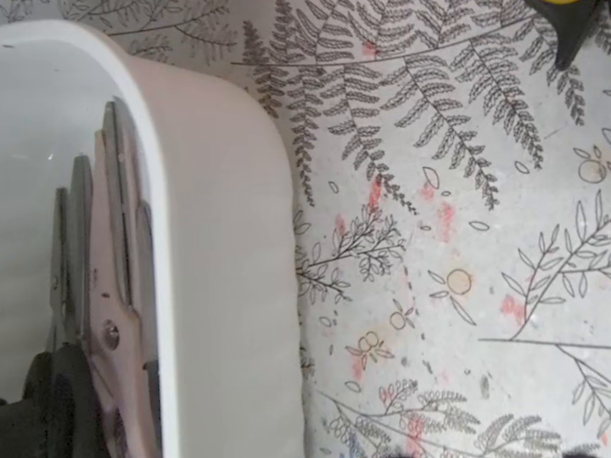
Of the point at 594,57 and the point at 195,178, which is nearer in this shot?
the point at 594,57

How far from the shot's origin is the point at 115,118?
271mm

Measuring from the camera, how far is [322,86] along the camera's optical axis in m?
0.21

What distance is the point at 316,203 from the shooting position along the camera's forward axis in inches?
8.65

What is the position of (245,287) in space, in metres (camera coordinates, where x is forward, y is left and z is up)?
(0.194, 0.016, -0.016)

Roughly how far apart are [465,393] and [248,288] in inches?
3.02

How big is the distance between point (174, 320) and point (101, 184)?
130mm

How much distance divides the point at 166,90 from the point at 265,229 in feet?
0.17

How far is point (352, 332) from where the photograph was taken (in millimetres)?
215

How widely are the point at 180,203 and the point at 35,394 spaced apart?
16.6 cm

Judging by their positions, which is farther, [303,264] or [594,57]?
[303,264]

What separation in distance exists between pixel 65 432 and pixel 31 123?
124 mm

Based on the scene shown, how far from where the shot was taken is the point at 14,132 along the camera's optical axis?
0.974 feet

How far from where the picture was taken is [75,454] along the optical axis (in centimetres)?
27.4

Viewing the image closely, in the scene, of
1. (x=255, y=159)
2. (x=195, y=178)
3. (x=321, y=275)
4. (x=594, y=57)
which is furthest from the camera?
(x=321, y=275)

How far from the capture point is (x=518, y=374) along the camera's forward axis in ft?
0.57

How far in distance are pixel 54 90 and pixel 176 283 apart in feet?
0.51

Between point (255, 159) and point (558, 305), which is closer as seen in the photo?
point (558, 305)

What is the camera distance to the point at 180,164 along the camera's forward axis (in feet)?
0.56

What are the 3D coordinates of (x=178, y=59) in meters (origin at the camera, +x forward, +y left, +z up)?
(0.257, 0.048, 0.066)

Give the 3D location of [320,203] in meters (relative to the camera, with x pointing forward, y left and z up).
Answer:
(0.218, -0.007, 0.009)

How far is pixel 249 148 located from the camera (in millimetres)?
198

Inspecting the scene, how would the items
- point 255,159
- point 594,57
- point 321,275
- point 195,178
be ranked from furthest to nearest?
point 321,275
point 255,159
point 195,178
point 594,57
